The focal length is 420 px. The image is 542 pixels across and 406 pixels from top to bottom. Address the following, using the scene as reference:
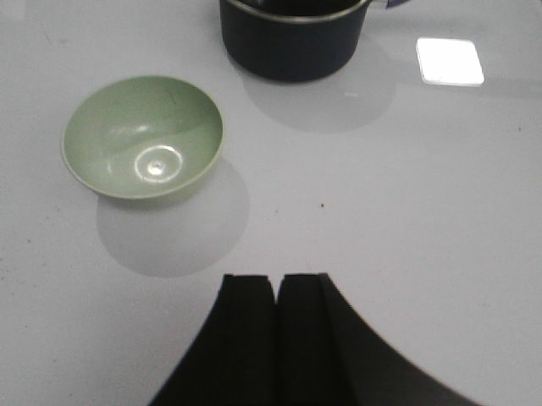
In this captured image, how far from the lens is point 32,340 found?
32.0 cm

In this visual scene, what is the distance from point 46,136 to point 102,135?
63mm

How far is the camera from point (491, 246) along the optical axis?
1.235 feet

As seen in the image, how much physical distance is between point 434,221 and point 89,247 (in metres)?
0.310

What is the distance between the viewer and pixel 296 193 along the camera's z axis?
397 mm

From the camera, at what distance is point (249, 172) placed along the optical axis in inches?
16.08

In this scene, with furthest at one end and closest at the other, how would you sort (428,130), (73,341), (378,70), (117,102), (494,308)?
(378,70), (428,130), (117,102), (494,308), (73,341)

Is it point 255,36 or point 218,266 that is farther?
point 255,36

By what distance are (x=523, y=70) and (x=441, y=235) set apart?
10.20 inches

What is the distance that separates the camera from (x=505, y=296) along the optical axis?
1.159 ft

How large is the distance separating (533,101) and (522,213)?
6.08 inches

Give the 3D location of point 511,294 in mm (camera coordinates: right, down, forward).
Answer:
(205, 85, 354)

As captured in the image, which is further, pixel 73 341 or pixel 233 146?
pixel 233 146

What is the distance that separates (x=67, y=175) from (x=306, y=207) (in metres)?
0.228

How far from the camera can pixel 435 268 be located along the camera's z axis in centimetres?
36.3

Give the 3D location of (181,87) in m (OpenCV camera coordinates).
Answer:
(-0.083, -0.101, 0.399)

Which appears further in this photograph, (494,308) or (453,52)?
(453,52)

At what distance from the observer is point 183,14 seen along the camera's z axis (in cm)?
52.4

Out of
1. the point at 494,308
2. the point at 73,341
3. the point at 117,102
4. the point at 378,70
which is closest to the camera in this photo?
the point at 73,341

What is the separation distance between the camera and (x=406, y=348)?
1.077 ft

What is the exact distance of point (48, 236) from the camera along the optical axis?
14.35 inches

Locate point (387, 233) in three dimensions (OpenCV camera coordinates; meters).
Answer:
(0.108, 0.036, 0.379)

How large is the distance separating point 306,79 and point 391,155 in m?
0.126
